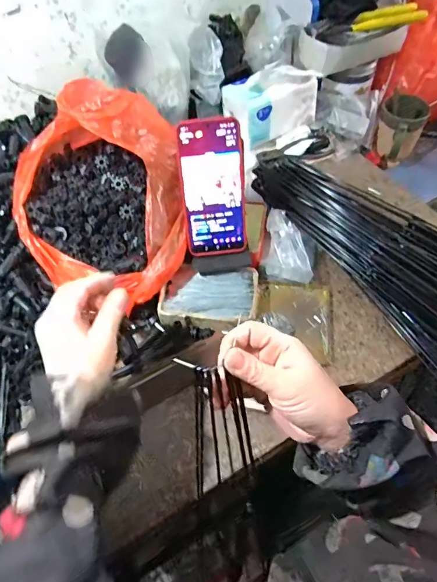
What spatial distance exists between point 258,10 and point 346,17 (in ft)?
0.54

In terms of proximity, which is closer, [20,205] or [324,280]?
[20,205]

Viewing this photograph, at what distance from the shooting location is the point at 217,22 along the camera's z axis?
72.6cm

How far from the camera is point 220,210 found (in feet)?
1.60

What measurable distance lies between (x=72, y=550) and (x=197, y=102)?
67.7 cm

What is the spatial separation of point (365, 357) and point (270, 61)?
563 millimetres

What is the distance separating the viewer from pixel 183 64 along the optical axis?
63.4 centimetres

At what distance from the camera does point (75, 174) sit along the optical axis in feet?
1.74

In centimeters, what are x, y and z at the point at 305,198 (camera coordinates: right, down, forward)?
(13.0, -13.8, 56.5)

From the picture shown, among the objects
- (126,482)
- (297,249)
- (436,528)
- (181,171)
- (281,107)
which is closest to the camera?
(436,528)

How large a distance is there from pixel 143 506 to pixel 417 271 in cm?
43.5

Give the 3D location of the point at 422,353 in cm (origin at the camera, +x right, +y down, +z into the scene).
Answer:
(26.0, 7.9, 47.9)

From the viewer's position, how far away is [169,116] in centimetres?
66.0

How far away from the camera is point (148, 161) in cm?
47.1

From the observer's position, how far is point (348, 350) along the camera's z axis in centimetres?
49.4

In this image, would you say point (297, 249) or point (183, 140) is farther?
point (297, 249)

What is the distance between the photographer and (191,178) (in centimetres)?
46.6

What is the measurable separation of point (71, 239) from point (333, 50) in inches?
20.85

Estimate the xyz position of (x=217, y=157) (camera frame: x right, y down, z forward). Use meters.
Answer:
(-0.001, -0.162, 0.459)

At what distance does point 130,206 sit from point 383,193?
0.44 meters

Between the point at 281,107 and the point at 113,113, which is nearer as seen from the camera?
the point at 113,113

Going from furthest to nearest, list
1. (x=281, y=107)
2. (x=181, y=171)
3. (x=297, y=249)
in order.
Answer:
(x=281, y=107), (x=297, y=249), (x=181, y=171)

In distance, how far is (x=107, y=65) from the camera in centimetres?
57.0
